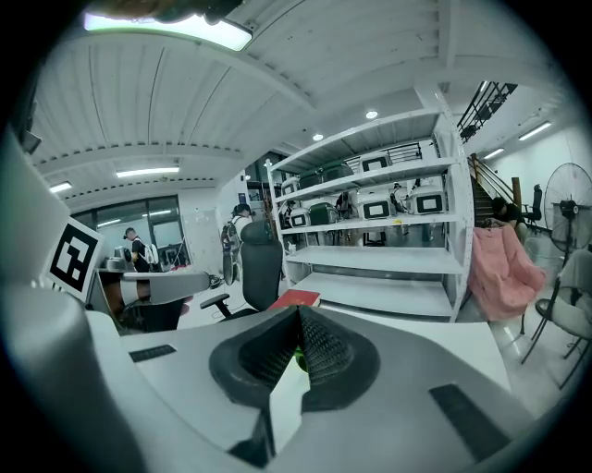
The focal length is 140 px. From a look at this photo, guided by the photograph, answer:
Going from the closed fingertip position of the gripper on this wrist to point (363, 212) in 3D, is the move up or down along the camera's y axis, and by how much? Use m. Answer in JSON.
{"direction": "up", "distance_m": 0.304}

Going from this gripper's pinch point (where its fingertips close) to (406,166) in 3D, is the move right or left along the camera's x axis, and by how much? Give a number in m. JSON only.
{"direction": "right", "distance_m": 0.847}

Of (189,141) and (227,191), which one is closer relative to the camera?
(189,141)

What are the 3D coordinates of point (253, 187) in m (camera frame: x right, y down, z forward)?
(-1.838, -2.134, 5.510)

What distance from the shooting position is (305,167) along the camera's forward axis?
6.102 ft

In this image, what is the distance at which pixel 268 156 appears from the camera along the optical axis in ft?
20.016

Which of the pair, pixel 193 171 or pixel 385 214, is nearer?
pixel 385 214

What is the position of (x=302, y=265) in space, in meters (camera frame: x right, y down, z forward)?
(0.080, 0.536, 2.661)

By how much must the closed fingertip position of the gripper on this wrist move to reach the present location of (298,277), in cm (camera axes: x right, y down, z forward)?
(1.6, 71.1, 251.5)

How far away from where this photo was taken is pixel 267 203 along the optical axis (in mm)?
5566

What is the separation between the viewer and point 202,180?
3.690 meters

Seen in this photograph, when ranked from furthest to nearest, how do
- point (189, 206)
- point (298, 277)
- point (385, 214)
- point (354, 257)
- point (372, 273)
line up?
1. point (189, 206)
2. point (298, 277)
3. point (372, 273)
4. point (354, 257)
5. point (385, 214)

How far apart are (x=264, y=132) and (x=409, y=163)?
2555mm

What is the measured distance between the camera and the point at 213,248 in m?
3.662

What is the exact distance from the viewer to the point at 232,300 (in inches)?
93.85

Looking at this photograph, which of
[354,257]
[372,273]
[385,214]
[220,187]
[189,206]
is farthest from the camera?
[220,187]

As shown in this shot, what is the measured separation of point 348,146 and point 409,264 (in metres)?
1.349

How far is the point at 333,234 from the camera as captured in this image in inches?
145.20

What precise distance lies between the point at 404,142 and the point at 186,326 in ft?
12.419

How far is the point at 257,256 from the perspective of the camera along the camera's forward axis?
967 mm

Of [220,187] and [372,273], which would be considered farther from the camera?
[220,187]

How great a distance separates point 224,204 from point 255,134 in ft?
9.349

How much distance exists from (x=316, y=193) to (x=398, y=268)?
1.195 m

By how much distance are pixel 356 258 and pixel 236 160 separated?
325.8cm

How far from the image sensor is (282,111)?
1.785m

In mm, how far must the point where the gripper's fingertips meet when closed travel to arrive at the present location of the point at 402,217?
1286

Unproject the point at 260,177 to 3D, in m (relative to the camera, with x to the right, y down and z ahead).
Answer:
(-1.657, -2.666, 5.787)
